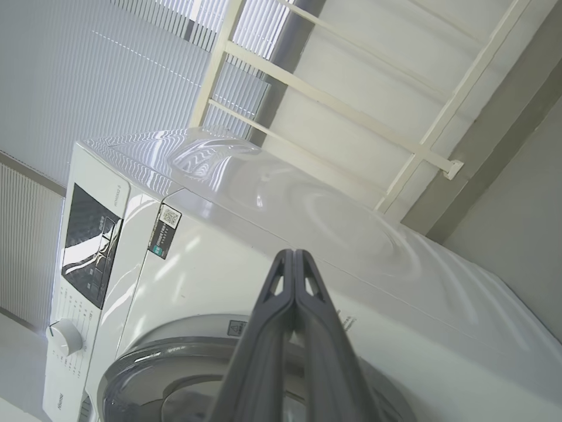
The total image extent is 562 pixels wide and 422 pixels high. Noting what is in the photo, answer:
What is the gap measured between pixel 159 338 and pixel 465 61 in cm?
108.9

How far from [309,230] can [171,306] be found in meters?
0.195

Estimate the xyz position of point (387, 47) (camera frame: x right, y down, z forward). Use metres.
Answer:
(0.337, -0.519, 0.899)

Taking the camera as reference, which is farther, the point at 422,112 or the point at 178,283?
the point at 422,112

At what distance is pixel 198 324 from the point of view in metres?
0.336

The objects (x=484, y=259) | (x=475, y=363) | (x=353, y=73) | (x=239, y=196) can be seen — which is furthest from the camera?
(x=353, y=73)

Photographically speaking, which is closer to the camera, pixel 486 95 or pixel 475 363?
pixel 475 363

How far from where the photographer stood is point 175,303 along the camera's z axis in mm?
342

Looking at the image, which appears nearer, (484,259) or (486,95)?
(484,259)

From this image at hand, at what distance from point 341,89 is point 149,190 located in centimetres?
84.3

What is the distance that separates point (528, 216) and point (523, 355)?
0.533 meters

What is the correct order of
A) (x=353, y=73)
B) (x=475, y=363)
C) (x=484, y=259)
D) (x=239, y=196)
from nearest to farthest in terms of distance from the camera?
(x=475, y=363) → (x=239, y=196) → (x=484, y=259) → (x=353, y=73)

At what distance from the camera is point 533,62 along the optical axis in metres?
0.890

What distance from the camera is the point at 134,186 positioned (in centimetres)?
30.1

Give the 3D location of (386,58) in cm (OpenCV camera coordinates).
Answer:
(33.0, -47.9, 89.1)

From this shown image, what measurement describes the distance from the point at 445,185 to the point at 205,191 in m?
0.948

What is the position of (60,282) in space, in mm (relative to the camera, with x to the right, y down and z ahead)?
(-296, 95, 383)

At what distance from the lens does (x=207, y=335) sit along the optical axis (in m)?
0.323

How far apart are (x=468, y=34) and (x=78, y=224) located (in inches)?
43.17

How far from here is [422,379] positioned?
307 mm

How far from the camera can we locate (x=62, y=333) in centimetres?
39.8

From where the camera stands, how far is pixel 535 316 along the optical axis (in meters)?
0.577

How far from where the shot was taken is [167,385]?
375 millimetres
